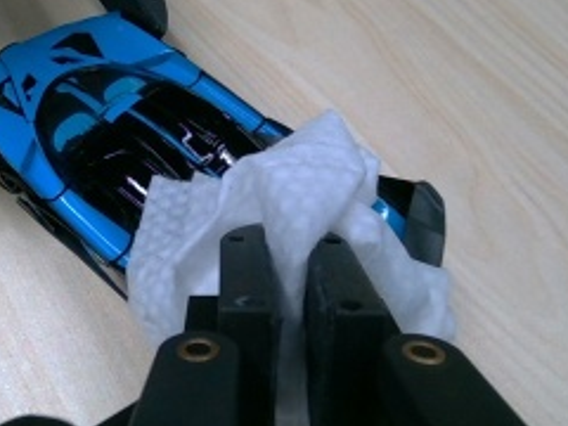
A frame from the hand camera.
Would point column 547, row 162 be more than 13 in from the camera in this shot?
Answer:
Nope.
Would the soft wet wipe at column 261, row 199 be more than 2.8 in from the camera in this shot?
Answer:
Yep.
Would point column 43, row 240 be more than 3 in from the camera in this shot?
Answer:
Yep.
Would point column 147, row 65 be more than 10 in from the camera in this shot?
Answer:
Nope.
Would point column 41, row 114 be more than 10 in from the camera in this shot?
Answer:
Nope.
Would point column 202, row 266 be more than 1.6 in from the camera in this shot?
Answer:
Yep.
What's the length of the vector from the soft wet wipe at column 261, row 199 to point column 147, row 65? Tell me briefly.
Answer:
About 3.3 in apart.
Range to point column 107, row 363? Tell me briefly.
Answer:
About 5.3 in.
